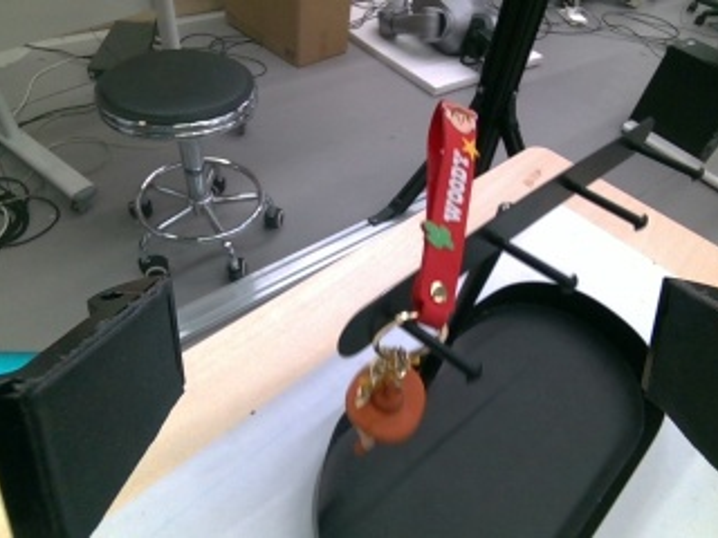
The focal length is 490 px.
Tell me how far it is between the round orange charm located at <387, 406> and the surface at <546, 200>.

~13 cm

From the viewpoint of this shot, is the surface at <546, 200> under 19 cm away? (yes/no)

no

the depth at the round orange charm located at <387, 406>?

~22 cm

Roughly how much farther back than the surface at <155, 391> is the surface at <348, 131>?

~167 cm

